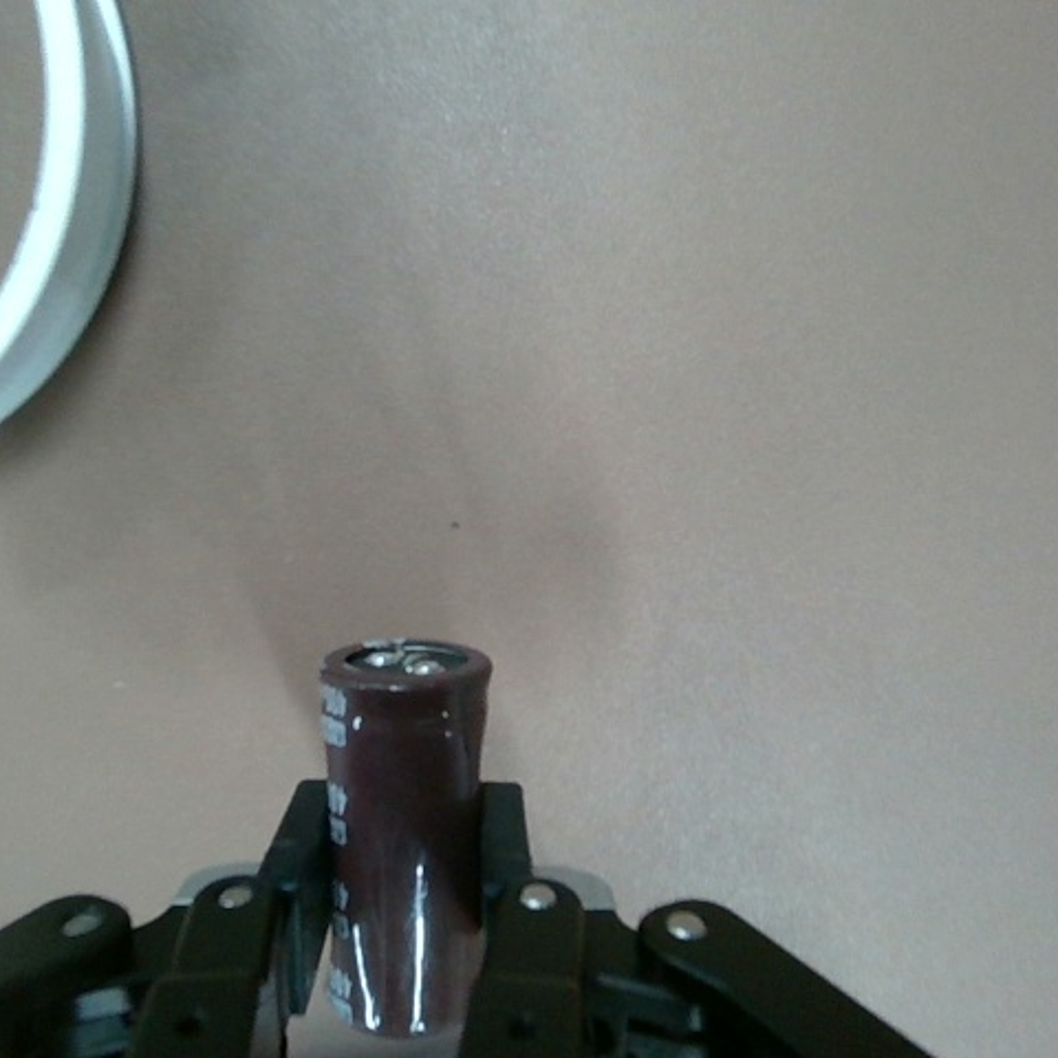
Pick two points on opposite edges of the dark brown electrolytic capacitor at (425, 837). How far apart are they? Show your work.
Actual span ~ 2.4 cm
Edges: (333, 837), (477, 837)
Span in the image = 477 - 333 = 144 px
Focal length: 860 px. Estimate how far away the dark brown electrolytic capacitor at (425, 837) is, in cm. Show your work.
Depth = focal length * actual span / span in the image = 860 * 2.4 / 144 = 14.3 cm
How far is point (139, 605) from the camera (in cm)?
20.3
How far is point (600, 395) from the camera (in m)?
0.19
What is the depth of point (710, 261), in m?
0.19
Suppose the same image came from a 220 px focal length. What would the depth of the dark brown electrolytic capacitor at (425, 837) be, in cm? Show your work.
Depth = focal length * actual span / span in the image = 220 * 2.4 / 144 = 3.7 cm
